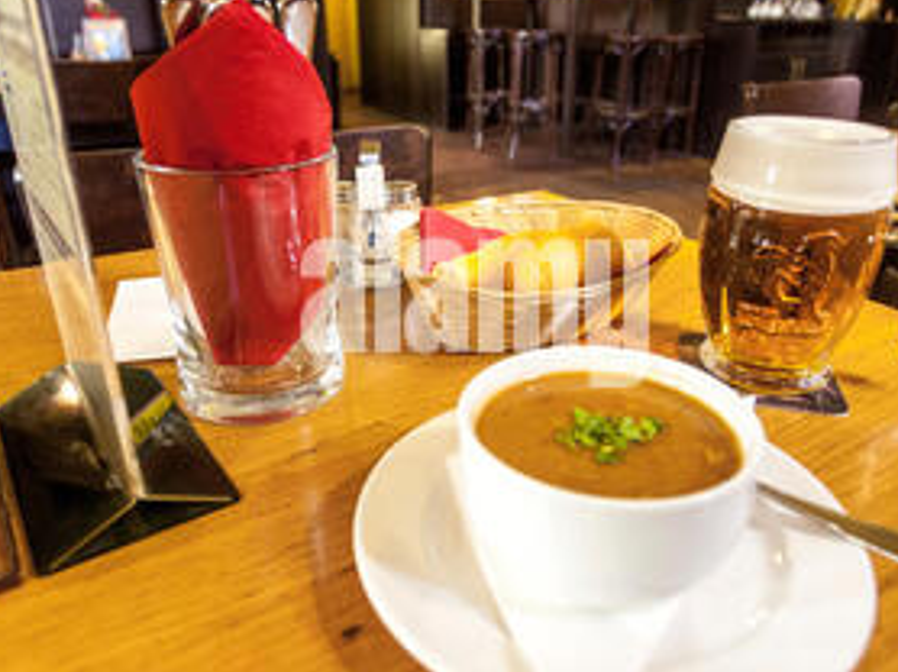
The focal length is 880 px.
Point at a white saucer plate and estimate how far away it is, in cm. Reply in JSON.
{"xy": [705, 651], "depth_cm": 29.0}
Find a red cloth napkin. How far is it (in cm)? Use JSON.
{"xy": [250, 205], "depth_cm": 40.5}
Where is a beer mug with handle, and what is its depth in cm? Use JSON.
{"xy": [805, 247], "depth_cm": 47.0}
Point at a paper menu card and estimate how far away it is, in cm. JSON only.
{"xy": [40, 150], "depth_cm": 31.6}
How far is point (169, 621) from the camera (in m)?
0.33
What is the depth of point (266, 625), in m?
0.33
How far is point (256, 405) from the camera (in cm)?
46.1
